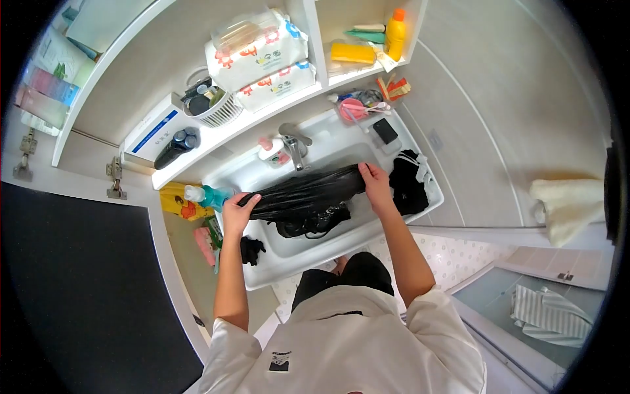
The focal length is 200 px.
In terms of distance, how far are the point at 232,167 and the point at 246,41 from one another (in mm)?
540

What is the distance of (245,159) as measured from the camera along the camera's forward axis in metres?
0.701

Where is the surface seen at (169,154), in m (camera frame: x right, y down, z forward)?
(-0.336, -0.090, 0.395)

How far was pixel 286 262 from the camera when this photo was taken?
691mm

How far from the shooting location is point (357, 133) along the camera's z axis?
2.442 ft

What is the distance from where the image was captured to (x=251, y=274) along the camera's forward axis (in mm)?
688

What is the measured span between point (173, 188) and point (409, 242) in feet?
2.606

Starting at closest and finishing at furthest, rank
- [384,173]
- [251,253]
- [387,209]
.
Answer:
[387,209] → [384,173] → [251,253]

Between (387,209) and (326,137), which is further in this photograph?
(326,137)

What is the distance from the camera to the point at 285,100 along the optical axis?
0.397 m

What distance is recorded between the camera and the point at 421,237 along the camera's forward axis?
1.347 metres

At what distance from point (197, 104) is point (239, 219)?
0.955 ft

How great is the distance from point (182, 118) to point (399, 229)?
0.539m

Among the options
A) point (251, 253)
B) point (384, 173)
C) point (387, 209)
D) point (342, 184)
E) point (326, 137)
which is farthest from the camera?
point (326, 137)

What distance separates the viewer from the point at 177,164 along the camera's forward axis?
0.428 metres

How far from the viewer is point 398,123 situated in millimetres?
666

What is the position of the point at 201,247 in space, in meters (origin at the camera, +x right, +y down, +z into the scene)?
(-0.577, 0.297, 0.950)

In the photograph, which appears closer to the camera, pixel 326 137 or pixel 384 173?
pixel 384 173

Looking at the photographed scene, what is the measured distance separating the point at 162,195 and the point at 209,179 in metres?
0.212

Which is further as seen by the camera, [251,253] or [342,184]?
[251,253]

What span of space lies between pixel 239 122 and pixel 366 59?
31.2 centimetres

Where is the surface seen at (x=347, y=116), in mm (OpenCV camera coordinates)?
(124, -247, 623)

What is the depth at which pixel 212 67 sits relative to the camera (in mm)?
240
